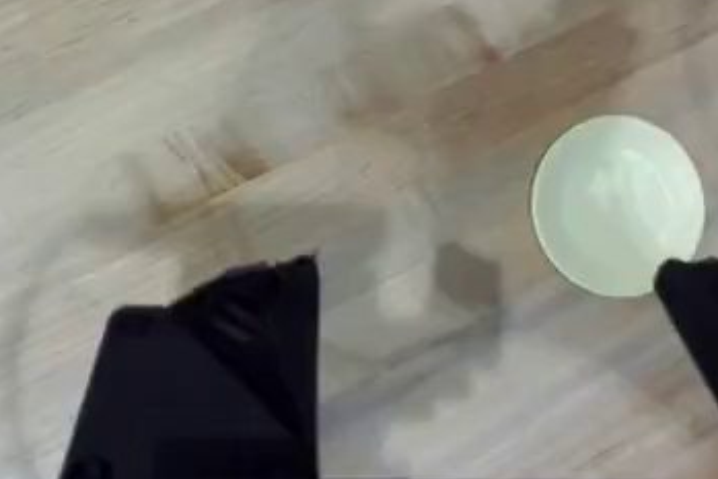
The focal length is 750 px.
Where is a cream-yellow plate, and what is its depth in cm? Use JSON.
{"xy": [616, 186], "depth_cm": 47.7}
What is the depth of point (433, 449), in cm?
45.4
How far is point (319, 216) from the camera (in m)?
0.455
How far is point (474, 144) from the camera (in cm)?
47.1
